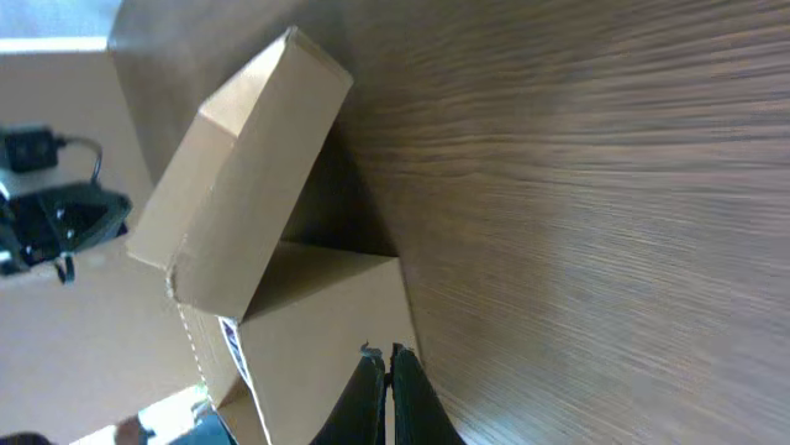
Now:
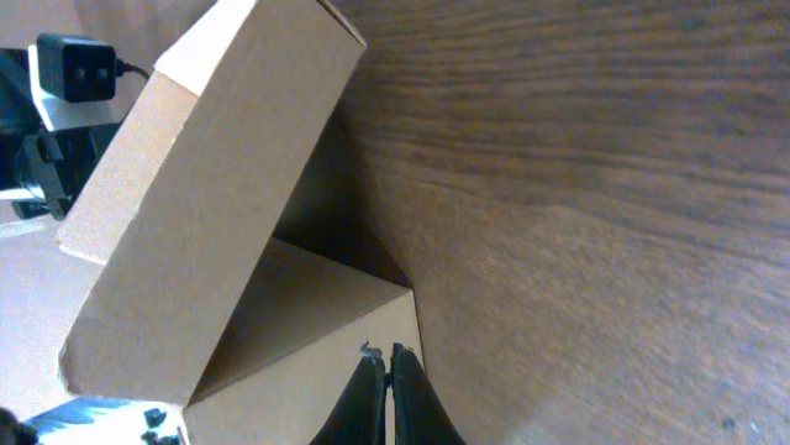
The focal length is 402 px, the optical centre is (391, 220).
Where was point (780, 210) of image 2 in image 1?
[576, 154]
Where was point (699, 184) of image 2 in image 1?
[540, 146]
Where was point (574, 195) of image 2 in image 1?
[483, 165]
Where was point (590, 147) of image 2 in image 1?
[486, 133]
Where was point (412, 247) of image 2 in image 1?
[394, 224]
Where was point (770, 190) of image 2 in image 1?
[569, 144]
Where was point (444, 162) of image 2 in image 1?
[408, 156]
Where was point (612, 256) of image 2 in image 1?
[508, 200]
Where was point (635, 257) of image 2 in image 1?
[519, 198]
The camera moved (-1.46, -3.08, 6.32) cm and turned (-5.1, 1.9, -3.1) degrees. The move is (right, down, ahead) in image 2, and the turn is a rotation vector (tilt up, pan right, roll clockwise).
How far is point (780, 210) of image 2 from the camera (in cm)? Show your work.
Match in image 1: (576, 154)
Lens distortion: small
With the camera's turn undone = (576, 154) rotated by (5.1, -1.9, 3.1) degrees = (567, 128)
Shift in x = 567 − 780 = -213 px
Pixels from centre = 567 − 391 = 176 px
Depth = (focal length × move right − pixels from centre × move ahead) / shift = (402 × (-1.46) − 176 × 6.32) / (-213) = (-586.92 − 1112.32) / (-213) = -1699.24 / (-213) = 8.0 cm
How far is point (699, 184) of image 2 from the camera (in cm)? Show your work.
Match in image 1: (540, 146)
Lens distortion: small
With the camera's turn undone = (540, 146) rotated by (5.1, -1.9, 3.1) degrees = (533, 117)
Shift in x = 533 − 699 = -166 px
Pixels from centre = 533 − 391 = 142 px
Depth = (focal length × move right − pixels from centre × move ahead) / shift = (402 × (-1.46) − 142 × 6.32) / (-166) = (-586.92 − 897.44) / (-166) = -1484.36 / (-166) = 8.9 cm
